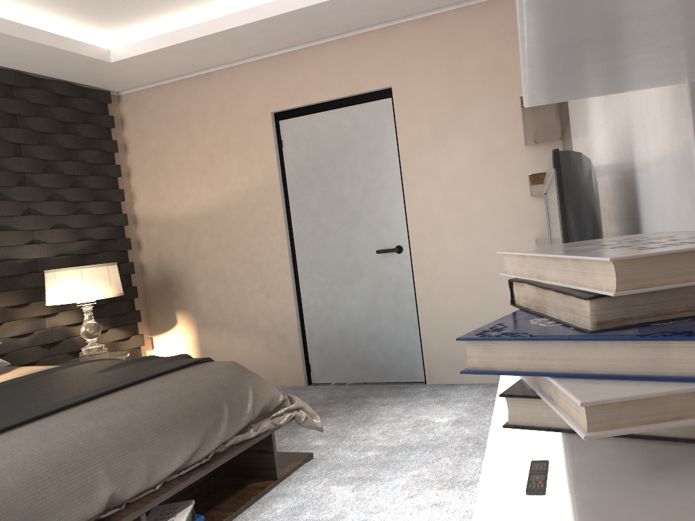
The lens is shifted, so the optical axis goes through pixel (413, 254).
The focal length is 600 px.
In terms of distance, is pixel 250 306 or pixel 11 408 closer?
pixel 11 408

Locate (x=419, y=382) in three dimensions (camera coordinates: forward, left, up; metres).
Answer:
(4.29, -0.04, -0.92)

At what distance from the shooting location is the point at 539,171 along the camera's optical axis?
12.5 ft

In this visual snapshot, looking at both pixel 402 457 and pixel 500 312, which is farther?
pixel 500 312

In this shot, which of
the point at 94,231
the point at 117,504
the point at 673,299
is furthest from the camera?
the point at 94,231

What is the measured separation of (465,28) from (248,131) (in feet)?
5.99

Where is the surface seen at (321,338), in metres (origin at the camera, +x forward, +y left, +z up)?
(4.55, 0.70, -0.64)

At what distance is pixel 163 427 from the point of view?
222 cm

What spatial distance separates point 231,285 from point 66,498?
3016 millimetres

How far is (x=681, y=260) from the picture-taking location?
0.36m

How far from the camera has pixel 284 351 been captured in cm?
462

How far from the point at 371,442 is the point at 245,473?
26.3 inches

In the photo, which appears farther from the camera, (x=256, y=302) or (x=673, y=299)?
(x=256, y=302)

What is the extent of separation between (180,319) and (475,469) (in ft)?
10.6

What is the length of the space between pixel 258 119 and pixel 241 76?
0.36 m

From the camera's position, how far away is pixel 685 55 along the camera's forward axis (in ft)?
1.79

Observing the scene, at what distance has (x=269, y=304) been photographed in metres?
4.63

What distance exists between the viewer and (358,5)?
3.67m

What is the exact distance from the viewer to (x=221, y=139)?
4675 mm

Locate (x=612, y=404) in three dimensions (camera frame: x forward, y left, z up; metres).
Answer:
(0.33, -0.11, -0.08)

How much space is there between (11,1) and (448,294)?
3.18 metres

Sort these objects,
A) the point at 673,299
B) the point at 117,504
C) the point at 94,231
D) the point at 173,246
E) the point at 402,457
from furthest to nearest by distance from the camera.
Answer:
the point at 173,246
the point at 94,231
the point at 402,457
the point at 117,504
the point at 673,299

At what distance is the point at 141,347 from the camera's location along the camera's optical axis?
501 centimetres
